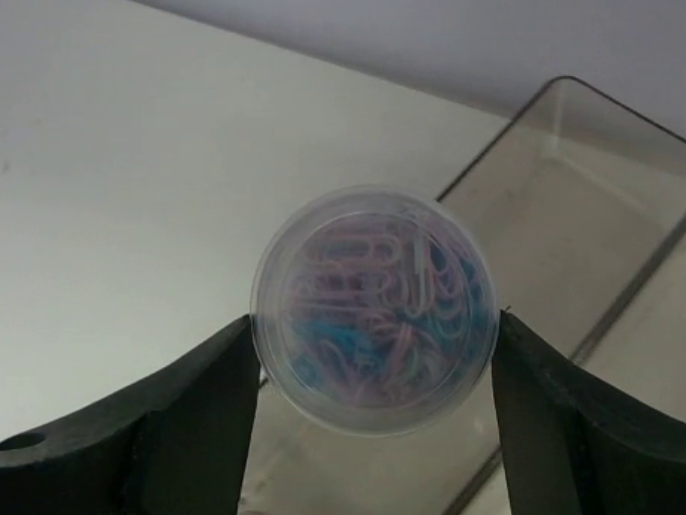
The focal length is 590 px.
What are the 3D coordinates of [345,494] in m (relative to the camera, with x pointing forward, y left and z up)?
(0.251, -0.002, -0.101)

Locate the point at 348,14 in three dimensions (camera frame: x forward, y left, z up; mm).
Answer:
(324, -4, 134)

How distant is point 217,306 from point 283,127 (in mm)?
110

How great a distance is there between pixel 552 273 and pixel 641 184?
0.197ft

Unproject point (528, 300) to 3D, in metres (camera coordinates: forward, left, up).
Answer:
(0.270, -0.087, -0.020)

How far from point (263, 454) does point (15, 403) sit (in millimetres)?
128

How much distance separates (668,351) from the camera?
0.248 m

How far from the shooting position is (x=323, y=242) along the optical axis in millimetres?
159

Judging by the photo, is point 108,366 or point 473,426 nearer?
point 473,426

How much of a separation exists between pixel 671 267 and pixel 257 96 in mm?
244

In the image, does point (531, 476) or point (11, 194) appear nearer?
point (531, 476)

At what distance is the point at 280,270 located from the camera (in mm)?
162

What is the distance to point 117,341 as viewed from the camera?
30.3cm

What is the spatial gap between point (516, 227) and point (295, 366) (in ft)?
0.557

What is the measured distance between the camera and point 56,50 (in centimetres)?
40.0

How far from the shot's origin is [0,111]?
38.5 centimetres

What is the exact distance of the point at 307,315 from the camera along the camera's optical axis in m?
0.156

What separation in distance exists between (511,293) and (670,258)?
76 mm

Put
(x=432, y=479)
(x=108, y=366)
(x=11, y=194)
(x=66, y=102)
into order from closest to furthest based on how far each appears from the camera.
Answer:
(x=432, y=479)
(x=108, y=366)
(x=11, y=194)
(x=66, y=102)

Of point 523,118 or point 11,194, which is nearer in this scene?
point 523,118

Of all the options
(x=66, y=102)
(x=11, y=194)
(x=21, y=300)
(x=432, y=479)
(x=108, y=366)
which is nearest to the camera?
(x=432, y=479)

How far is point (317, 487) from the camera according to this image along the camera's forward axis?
0.255 m

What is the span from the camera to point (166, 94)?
0.367m
